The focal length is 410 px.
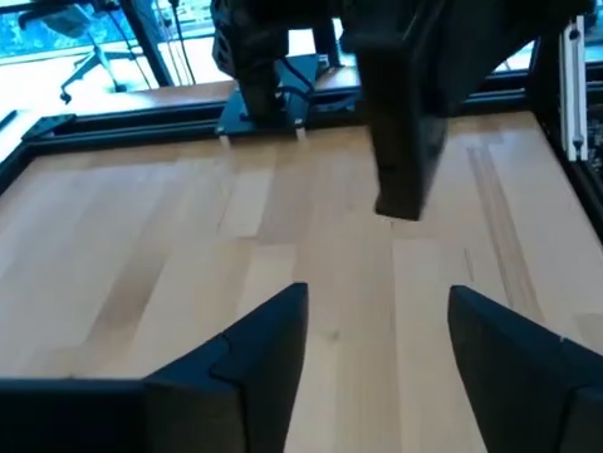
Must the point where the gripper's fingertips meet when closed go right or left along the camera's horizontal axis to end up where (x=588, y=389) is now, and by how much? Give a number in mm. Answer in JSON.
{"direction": "right", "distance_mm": 20}

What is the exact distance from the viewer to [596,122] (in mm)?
490

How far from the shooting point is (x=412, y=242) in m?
0.39

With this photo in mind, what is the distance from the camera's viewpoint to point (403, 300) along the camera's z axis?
0.35 metres

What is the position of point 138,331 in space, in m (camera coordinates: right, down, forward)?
(-0.146, 0.095, 0.382)

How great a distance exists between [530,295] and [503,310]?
284mm

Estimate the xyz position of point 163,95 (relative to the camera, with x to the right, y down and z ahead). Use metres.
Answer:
(-0.228, -0.219, 0.704)

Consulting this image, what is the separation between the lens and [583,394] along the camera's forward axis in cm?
5.2

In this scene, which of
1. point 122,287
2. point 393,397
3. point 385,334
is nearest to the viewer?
point 393,397

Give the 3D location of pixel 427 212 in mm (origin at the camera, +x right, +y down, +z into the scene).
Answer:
(132, -15, 412)

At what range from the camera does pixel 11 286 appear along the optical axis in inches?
18.05

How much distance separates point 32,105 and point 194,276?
3108 mm

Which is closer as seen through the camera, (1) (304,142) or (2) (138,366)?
(2) (138,366)

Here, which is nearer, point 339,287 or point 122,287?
point 339,287

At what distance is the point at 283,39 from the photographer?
0.50m

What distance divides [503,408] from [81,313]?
1.390 ft

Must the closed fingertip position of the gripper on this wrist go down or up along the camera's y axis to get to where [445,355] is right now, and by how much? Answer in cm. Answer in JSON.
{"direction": "down", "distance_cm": 8.0}

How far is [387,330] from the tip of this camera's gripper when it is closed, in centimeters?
23.7

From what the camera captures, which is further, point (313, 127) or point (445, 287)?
point (313, 127)

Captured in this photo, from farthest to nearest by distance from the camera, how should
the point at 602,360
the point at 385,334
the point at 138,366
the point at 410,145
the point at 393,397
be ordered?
the point at 138,366
the point at 385,334
the point at 393,397
the point at 410,145
the point at 602,360

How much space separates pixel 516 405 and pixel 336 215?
370 mm

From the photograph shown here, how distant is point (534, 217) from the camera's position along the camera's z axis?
381 millimetres

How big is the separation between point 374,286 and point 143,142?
1.388 feet

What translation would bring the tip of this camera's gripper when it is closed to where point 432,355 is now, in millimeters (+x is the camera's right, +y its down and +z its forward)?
(82, 80, 199)

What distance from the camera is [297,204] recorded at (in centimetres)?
46.1

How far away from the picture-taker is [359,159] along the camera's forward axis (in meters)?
0.50

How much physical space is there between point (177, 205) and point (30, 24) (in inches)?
125.08
